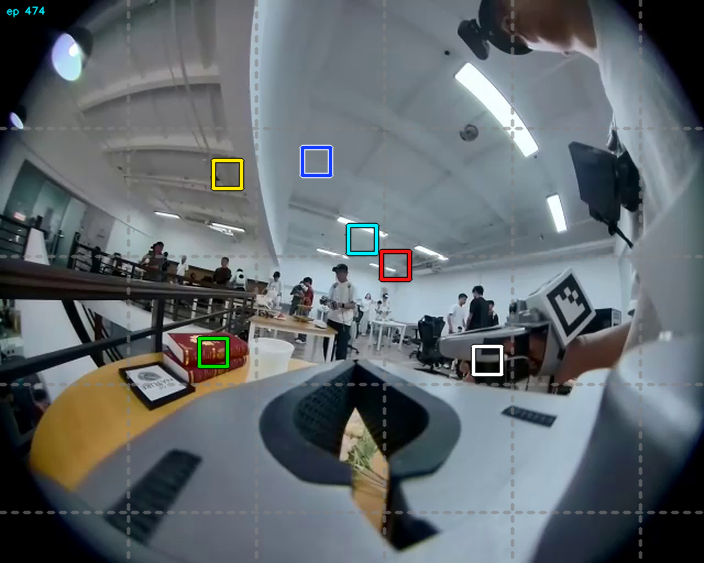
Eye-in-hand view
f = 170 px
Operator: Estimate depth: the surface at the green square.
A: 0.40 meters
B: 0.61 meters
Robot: A
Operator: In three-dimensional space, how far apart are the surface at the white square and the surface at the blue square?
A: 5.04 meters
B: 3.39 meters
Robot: B
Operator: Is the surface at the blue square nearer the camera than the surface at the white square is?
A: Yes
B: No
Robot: B
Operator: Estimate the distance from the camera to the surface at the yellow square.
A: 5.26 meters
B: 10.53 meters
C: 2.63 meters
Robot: C
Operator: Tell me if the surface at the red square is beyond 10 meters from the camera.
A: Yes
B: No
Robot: B
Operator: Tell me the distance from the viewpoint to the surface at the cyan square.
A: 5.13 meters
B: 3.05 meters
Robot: A
